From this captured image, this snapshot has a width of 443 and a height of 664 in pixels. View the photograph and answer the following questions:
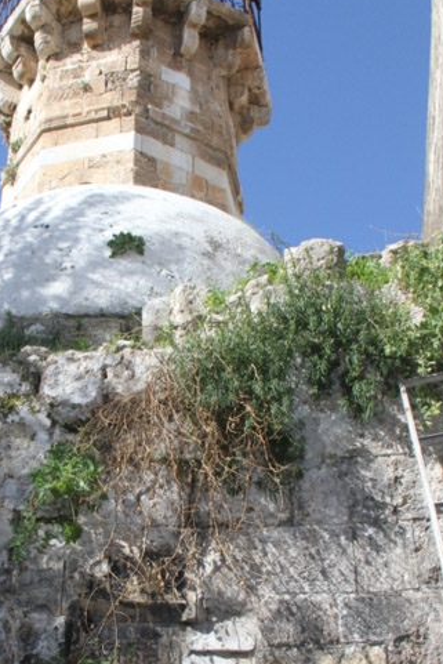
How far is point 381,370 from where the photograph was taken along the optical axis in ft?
13.7

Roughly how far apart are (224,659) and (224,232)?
3.40 m

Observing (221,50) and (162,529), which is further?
(221,50)

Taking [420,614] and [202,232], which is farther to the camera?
[202,232]

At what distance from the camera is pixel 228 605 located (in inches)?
146

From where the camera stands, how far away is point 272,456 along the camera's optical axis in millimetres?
3998

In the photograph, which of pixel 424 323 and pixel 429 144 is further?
pixel 429 144

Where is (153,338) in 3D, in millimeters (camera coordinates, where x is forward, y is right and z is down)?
(4499, -319, 34)

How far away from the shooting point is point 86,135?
8.22 meters

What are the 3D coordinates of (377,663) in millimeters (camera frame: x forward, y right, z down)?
(3533, 584, 1238)

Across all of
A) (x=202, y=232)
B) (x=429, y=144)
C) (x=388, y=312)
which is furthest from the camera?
(x=429, y=144)

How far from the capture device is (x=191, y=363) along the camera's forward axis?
4.18m

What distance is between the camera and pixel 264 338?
4229 millimetres

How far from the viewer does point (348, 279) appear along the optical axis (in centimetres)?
452

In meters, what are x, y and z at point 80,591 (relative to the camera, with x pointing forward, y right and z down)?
(3.73, -0.56, 1.03)

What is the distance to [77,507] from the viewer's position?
12.9 feet

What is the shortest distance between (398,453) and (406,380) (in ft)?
1.07

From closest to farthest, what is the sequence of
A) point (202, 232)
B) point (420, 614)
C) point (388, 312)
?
point (420, 614) → point (388, 312) → point (202, 232)

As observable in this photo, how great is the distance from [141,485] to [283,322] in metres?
0.97

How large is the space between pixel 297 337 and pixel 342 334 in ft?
0.65

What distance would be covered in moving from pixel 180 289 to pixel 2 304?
1.24 m

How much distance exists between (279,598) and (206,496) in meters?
0.52

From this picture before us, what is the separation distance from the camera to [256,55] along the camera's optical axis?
9690 millimetres
